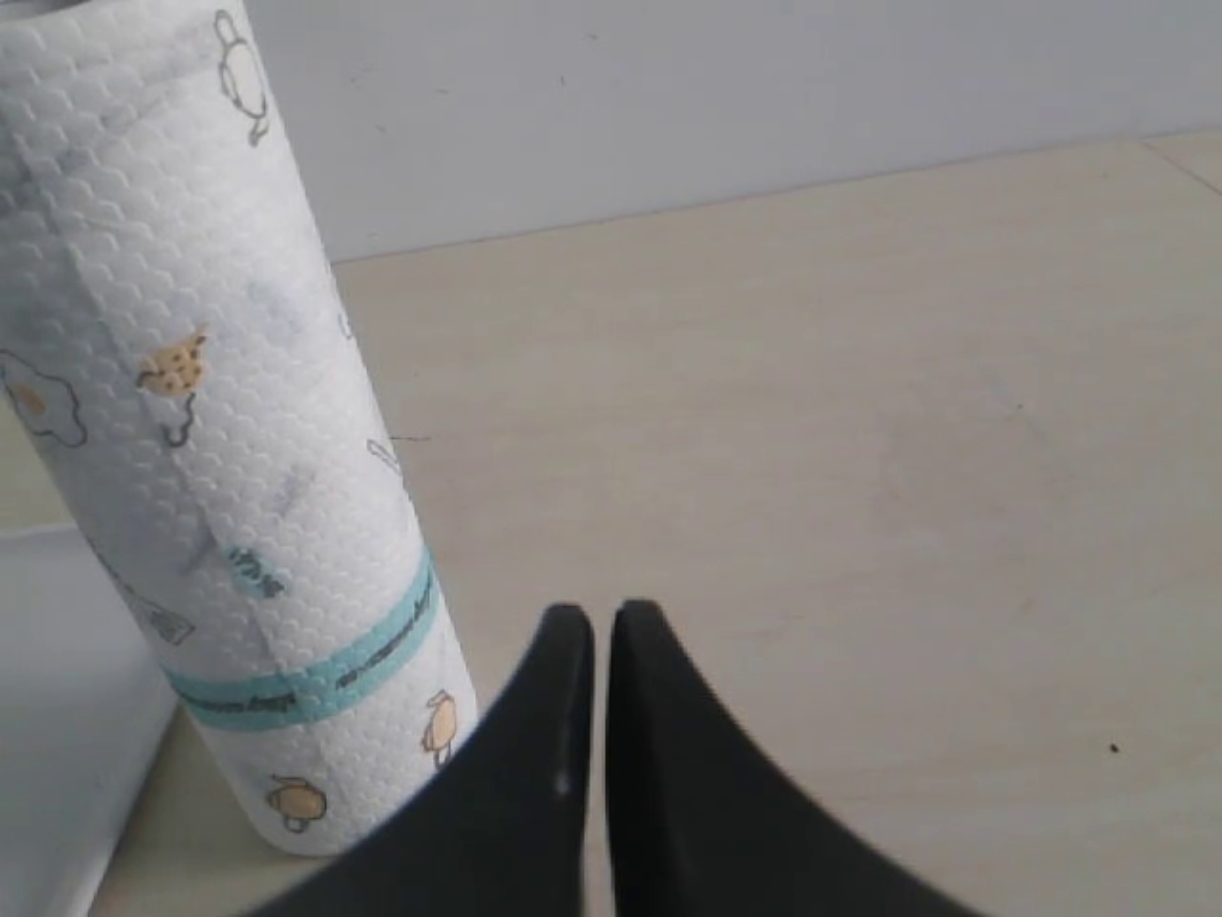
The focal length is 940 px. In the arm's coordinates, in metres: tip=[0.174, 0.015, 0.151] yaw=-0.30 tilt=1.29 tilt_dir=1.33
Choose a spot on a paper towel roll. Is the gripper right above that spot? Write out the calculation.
Paper towel roll: pixel (184, 377)
Where the gripper would land: below the image
Error right in the image ≈ -0.095 m
Error up in the image ≈ 0.097 m
Image right, in the arm's axes = (cos(yaw), sin(yaw)) = (cos(-0.30), sin(-0.30)) = (0.955, -0.296)
Image up, in the arm's axes = (-sin(yaw), cos(yaw)) = (0.296, 0.955)
Move = error right * image right + error up * image up = -0.095 * (0.955, -0.296) + 0.097 * (0.296, 0.955) = (-0.062, 0.121) m
Goal = tip + move = (0.174, 0.015) + (-0.062, 0.121) = (0.112, 0.136) m
Distance to move = sqrt((-0.062)^2 + 0.121^2) = 0.136 m
Lined up (within 0.02 m)? 0.136 >= 0.02, so no
